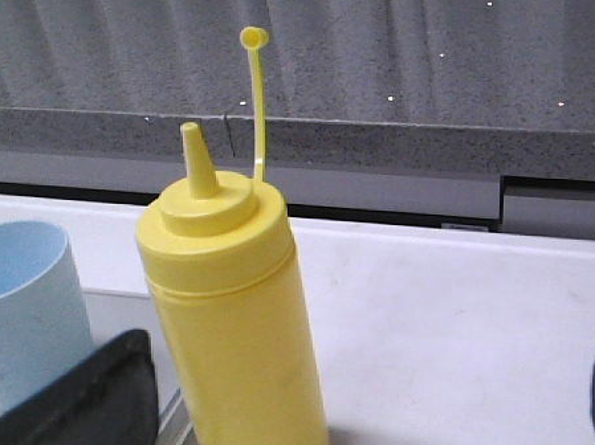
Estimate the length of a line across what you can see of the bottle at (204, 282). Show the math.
True span ~ 5.8 cm
Edges: (152, 290), (298, 268)
Span in pixels = sqrt((298 - 152)**2 + (290 - 268)**2) = 148 px
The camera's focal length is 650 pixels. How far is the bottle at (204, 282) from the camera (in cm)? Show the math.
Depth = focal length * true span / span in pixels = 650 * 5.8 / 148 = 25.5 cm
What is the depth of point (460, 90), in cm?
54.8
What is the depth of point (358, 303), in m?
0.467
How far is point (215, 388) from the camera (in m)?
0.278
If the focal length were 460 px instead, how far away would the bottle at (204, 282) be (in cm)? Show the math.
Depth = focal length * true span / span in pixels = 460 * 5.8 / 148 = 18.0 cm
